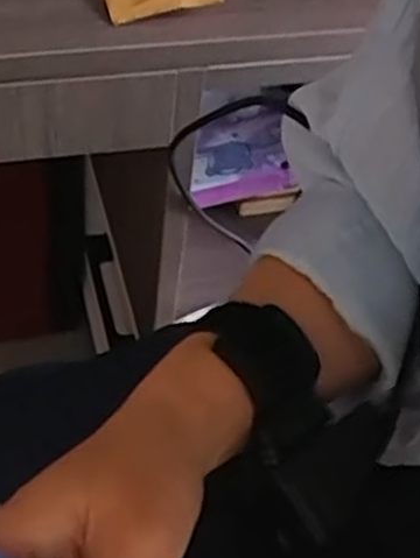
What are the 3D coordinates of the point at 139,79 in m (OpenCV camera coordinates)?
(-0.044, -0.125, 0.478)

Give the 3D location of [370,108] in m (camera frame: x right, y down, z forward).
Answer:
(0.065, -0.070, 0.318)

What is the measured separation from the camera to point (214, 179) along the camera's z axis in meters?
0.745

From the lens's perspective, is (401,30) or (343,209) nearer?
(401,30)

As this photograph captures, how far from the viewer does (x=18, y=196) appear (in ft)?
2.788

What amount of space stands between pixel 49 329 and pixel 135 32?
31.40 inches

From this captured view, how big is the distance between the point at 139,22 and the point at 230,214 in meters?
0.375

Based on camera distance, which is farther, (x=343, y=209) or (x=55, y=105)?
(x=55, y=105)

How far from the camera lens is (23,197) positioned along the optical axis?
0.855 metres

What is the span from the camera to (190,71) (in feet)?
1.591

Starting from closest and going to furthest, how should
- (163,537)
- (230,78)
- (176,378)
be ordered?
(163,537) → (176,378) → (230,78)

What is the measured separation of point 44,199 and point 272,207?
0.259 meters

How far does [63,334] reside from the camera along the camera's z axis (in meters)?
1.246

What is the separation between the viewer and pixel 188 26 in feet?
1.574

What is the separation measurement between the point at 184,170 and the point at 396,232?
0.741ft

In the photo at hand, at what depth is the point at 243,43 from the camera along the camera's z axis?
0.490 meters

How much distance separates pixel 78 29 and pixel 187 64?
0.233 ft

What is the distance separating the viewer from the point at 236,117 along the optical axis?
2.528 feet

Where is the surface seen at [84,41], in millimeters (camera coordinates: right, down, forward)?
(-76, -144, 457)

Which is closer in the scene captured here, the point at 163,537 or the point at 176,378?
the point at 163,537

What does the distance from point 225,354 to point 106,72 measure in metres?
0.233

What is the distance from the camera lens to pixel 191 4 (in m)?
0.483

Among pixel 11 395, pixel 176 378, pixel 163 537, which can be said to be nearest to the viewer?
pixel 163 537
